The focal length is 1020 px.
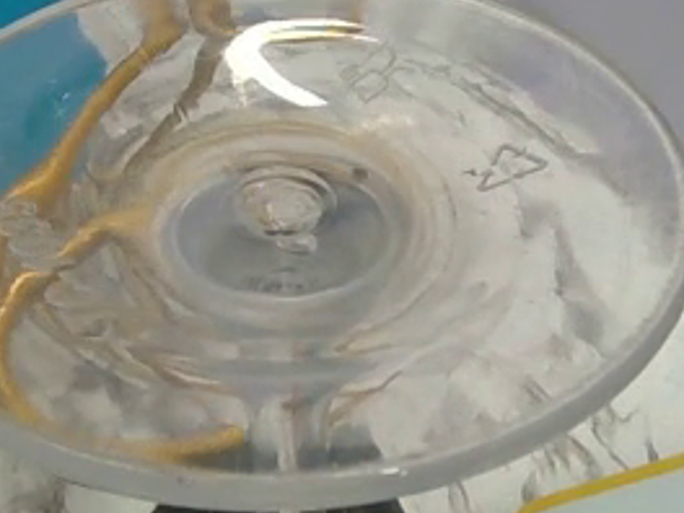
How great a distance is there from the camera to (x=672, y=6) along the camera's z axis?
0.602 metres

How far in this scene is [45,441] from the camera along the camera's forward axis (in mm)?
79

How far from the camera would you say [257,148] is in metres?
0.104

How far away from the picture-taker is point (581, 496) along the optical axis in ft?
1.427

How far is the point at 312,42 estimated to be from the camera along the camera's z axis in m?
0.109

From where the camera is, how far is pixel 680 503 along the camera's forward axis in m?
0.399

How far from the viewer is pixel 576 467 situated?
1.676 ft

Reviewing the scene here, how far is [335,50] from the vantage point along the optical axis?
0.354ft

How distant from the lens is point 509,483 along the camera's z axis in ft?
1.634
